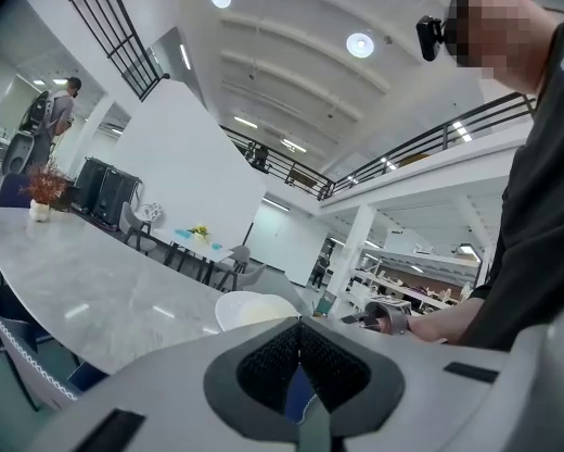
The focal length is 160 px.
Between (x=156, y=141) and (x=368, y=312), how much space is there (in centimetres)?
443.9

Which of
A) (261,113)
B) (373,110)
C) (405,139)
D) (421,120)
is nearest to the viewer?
(421,120)

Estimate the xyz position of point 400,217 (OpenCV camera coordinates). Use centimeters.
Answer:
(252.6, -20.0, 299.1)

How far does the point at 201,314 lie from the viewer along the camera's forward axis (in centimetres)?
53.4

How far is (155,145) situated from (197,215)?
1.900m

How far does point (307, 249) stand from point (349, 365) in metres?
5.486

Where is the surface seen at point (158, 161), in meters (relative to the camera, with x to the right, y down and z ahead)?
(-2.604, -1.373, 2.955)

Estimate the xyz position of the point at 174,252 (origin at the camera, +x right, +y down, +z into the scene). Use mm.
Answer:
(-1081, 253, 1484)

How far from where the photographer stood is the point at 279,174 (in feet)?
16.687

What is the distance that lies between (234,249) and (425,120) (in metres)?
4.931

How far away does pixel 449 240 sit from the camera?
8.783 ft

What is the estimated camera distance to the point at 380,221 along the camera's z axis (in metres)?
3.157

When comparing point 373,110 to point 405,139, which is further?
point 373,110

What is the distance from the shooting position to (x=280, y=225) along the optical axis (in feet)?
17.377

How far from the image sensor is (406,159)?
7.630ft

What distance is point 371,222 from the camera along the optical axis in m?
2.646

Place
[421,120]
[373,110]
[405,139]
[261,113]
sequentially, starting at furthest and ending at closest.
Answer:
[261,113]
[373,110]
[405,139]
[421,120]

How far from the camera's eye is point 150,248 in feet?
5.252

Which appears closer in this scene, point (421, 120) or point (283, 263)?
point (421, 120)

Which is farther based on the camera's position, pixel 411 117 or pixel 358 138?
pixel 358 138

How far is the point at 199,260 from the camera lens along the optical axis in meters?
3.158

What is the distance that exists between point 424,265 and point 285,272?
413.9 centimetres

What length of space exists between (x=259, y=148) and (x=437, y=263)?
17.341 feet
